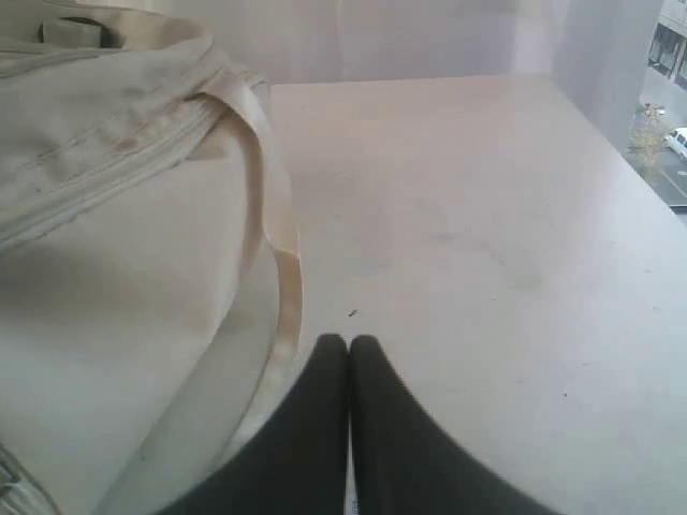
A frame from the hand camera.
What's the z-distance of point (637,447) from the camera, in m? About 0.270 metres from the camera.
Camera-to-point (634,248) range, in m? Depth: 0.400 metres.
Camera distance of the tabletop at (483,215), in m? The camera is 0.441 metres from the tabletop at (483,215).
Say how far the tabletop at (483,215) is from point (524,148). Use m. It's about 0.135 metres.
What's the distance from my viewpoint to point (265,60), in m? Somewhere near 0.748 metres.
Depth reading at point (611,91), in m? 0.813 metres, roughly.
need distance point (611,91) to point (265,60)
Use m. They're about 0.522 metres apart.
